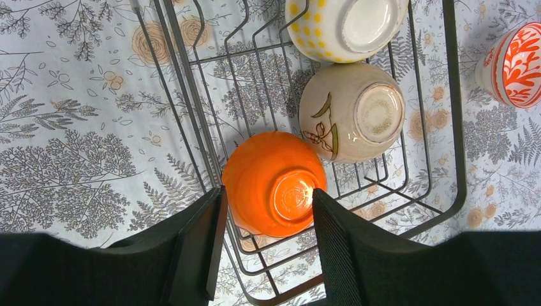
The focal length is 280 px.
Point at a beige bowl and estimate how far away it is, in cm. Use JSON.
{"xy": [352, 100], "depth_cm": 25.8}
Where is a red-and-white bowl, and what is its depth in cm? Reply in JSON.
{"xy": [513, 69], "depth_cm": 42.5}
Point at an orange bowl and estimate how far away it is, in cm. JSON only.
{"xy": [273, 175], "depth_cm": 24.7}
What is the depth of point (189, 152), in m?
0.294
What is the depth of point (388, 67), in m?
0.367
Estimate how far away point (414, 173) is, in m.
0.413
